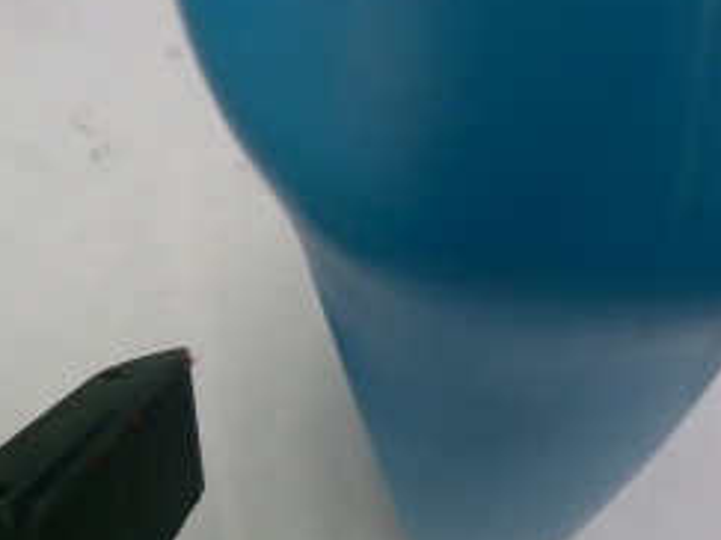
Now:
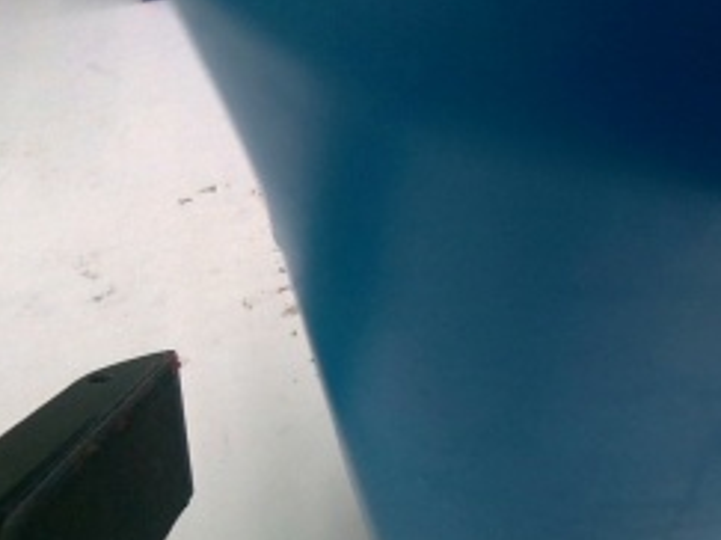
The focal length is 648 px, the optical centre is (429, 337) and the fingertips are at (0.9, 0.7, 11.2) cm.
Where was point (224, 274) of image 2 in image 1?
[218, 135]
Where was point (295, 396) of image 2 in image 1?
[289, 259]
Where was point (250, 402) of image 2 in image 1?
[248, 263]
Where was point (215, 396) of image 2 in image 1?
[214, 256]
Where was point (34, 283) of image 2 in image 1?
[30, 135]
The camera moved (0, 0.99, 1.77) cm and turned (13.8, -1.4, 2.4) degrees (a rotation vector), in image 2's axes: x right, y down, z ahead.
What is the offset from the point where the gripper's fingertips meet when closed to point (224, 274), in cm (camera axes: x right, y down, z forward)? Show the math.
Match in image 1: (218, 135)
Lens distortion: small
With the camera's turn undone = (218, 135) rotated by (-13.8, 1.4, -2.4) degrees = (239, 306)
Shift in y = 306 - 274 = 32 px
Pixels from centre = 306 - 337 = -31 px
Depth = (focal length * move down - pixels from centre * move ahead) / shift = (648 * 0.99 - (-31) * 1.77) / 32 = (641.52 - (-54.87)) / 32 = 696.39 / 32 = 21.8 cm
Right of the camera = (x - centre x) * depth / focal length = (224 - 429) * 21.8 / 648 = -6.9 cm
Down from the camera = (y - centre y) * depth / focal length = (274 - 337) * 21.8 / 648 = -2.1 cm
From the fingertips = (right, down, depth) - fingertips = (-6.9, -2.1, 21.8) - (0.9, 0.7, 11.2) = (-7.8, -2.8, 10.6) cm
Between the fingers? no
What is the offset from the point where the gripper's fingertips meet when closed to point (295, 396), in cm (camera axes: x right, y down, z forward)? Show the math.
Match in image 1: (289, 259)
Lens distortion: small
With the camera's turn undone = (289, 259) rotated by (-13.8, 1.4, -2.4) degrees = (306, 421)
Shift in y = 421 - 396 = 25 px
Pixels from centre = 421 - 337 = 84 px
Depth = (focal length * move down - pixels from centre * move ahead) / shift = (648 * 0.99 - 84 * 1.77) / 25 = (641.52 - 148.68) / 25 = 492.84 / 25 = 19.7 cm
Right of the camera = (x - centre x) * depth / focal length = (295 - 429) * 19.7 / 648 = -4.1 cm
Down from the camera = (y - centre y) * depth / focal length = (396 - 337) * 19.7 / 648 = 1.8 cm
From the fingertips = (right, down, depth) - fingertips = (-4.1, 1.8, 19.7) - (0.9, 0.7, 11.2) = (-5.0, 1.1, 8.5) cm
Between the fingers? no
